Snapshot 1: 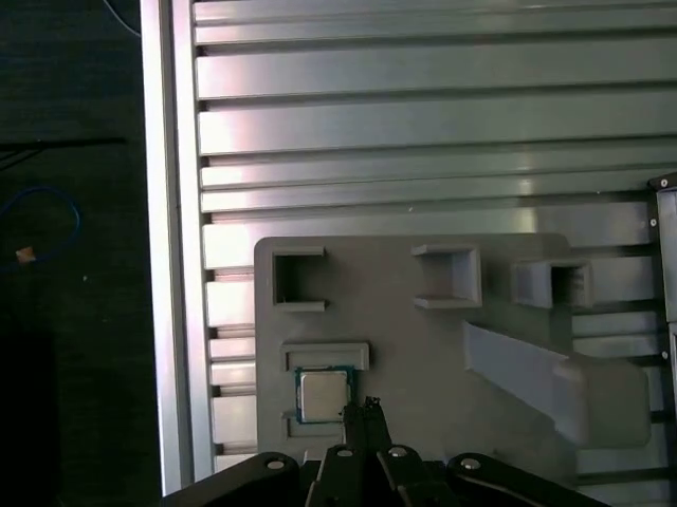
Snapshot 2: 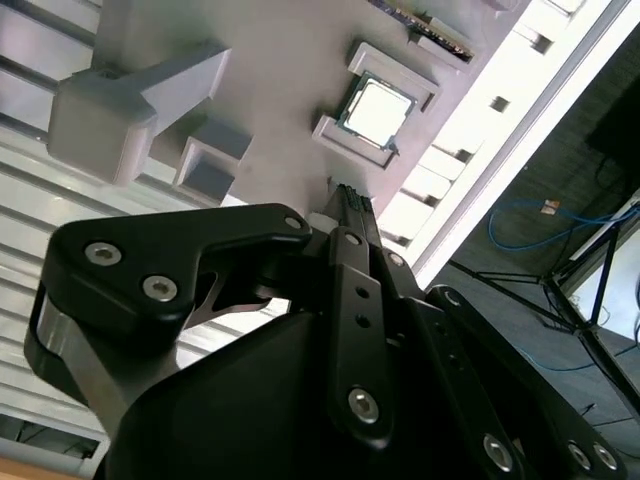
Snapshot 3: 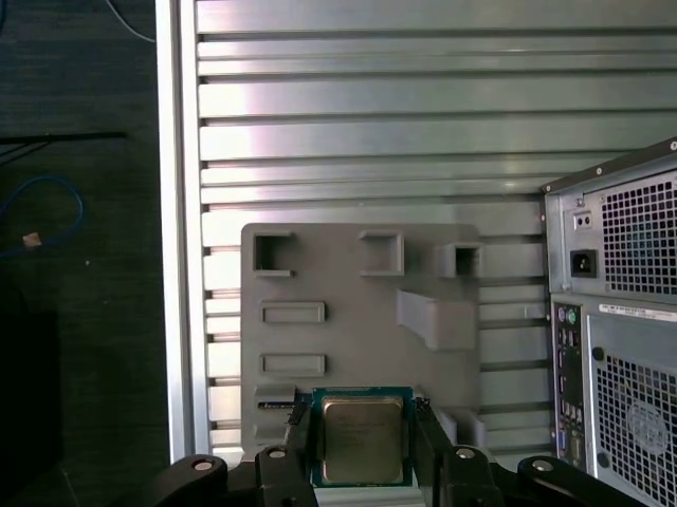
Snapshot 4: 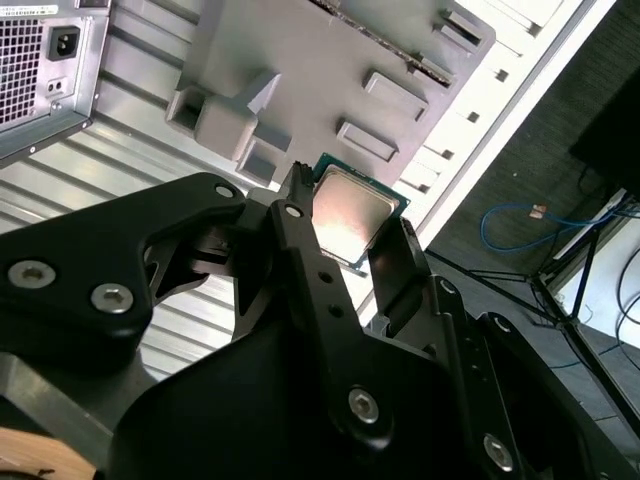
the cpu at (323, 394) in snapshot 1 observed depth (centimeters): 26.7
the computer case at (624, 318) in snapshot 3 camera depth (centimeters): 29.1
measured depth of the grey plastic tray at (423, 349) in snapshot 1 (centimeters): 28.4
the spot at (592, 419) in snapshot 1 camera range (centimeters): 14.5
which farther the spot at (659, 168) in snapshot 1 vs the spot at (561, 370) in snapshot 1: spot at (659, 168) in snapshot 1
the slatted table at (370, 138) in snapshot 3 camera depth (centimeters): 39.1
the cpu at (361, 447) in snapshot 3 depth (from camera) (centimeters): 14.9
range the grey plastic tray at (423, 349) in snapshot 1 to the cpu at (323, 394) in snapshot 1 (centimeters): 7.4
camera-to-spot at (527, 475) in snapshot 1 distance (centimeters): 9.9
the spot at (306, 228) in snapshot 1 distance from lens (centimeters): 29.1
